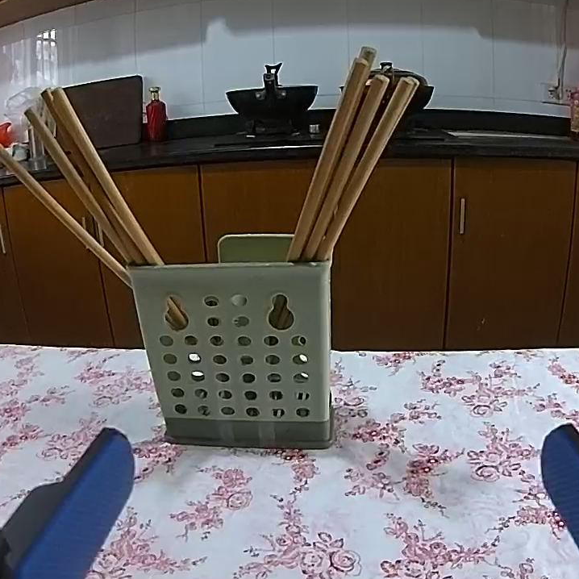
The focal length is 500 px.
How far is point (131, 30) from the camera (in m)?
1.779
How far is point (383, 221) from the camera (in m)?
1.497
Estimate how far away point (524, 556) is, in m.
0.250
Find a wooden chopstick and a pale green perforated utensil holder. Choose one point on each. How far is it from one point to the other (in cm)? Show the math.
Wooden chopstick: at (406, 88), depth ≈ 23.5 cm
Pale green perforated utensil holder: at (235, 380), depth ≈ 33.8 cm
Difference across the image ≈ 19.6 cm
Depth difference = 33.8 − 23.5 = 10.3 cm
Straight-line distance = √(difference across the image² + depth difference²) = √(19.6² + 10.3²) = 22.1 cm
